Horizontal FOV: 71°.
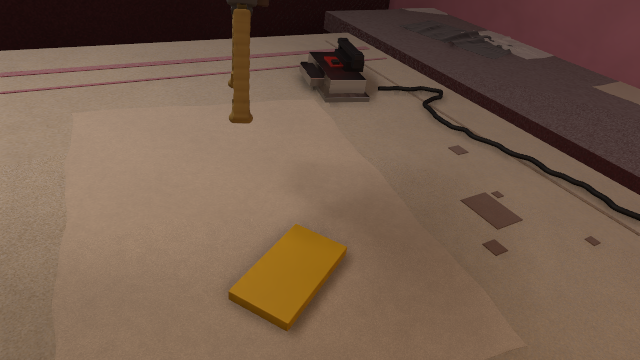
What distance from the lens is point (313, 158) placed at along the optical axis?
1180 mm

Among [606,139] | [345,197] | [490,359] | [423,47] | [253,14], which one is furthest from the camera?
[253,14]

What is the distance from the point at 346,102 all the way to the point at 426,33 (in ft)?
3.801

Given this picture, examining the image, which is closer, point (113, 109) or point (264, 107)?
point (113, 109)

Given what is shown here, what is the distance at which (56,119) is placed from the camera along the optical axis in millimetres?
1196

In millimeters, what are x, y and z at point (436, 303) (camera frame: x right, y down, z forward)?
(212, 224, 809)

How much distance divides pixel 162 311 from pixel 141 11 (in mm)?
2557

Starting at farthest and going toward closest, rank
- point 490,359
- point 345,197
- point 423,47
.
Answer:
1. point 423,47
2. point 345,197
3. point 490,359

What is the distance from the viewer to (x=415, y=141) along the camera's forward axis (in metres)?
1.329

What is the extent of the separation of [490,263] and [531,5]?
7.534 ft

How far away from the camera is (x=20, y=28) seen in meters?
2.509

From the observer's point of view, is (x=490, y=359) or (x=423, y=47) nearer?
(x=490, y=359)

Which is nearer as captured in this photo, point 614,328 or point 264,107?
point 614,328

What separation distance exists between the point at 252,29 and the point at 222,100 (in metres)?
1.992

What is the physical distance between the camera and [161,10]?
2833 mm

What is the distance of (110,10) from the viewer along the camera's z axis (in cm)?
268.8

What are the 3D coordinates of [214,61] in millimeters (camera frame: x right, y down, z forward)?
(-399, -448, 1684)

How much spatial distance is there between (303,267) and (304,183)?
30.4cm

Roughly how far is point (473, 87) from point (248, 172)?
1.125 metres

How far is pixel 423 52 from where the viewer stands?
212.1 cm

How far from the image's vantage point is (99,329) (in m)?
0.686

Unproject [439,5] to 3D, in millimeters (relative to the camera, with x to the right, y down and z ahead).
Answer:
(871, -1272, 3245)

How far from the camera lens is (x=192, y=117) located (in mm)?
1292
